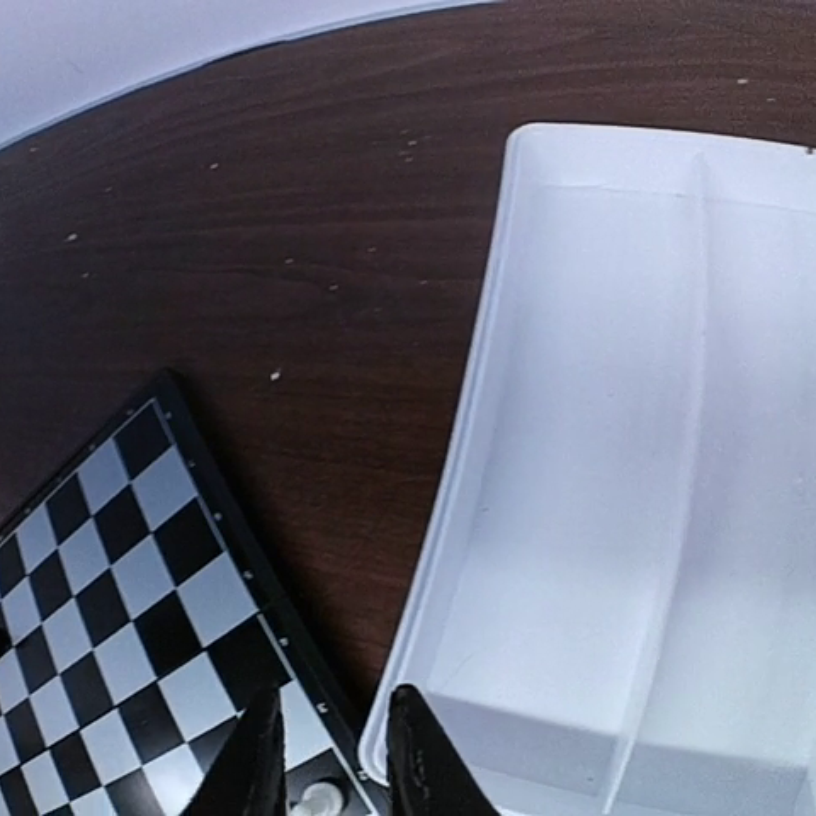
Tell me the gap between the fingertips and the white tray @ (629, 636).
About 0.14 meters from the white tray @ (629, 636).
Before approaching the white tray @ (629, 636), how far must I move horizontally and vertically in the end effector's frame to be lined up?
It's 0.11 meters right and 0.06 meters down.
